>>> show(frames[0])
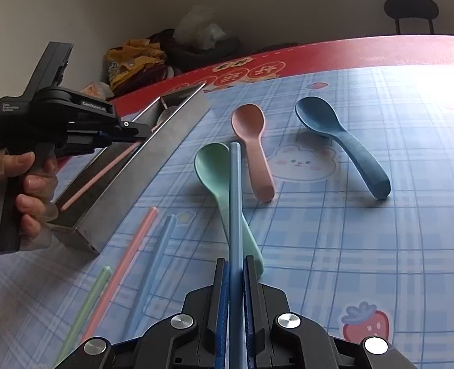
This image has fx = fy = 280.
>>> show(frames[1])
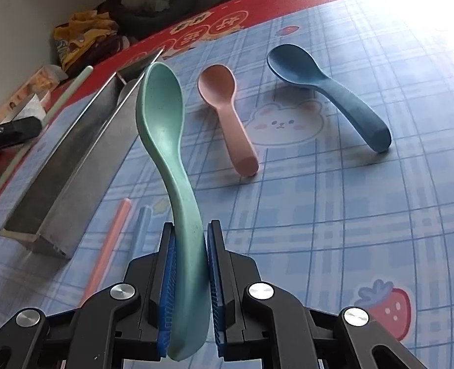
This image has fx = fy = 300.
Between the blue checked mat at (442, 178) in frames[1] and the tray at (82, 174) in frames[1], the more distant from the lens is the tray.
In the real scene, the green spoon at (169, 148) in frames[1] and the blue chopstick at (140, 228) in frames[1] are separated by 8.7 centimeters, point to point.
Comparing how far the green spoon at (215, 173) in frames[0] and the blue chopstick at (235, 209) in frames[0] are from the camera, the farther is the green spoon.
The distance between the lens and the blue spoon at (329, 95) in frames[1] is 18.6 centimeters.
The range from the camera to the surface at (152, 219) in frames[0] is 24.2 centimeters.
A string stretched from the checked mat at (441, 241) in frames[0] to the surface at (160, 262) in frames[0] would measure 19.4 centimeters.
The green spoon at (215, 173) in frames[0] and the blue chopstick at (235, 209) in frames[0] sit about 10.1 centimeters from each other.
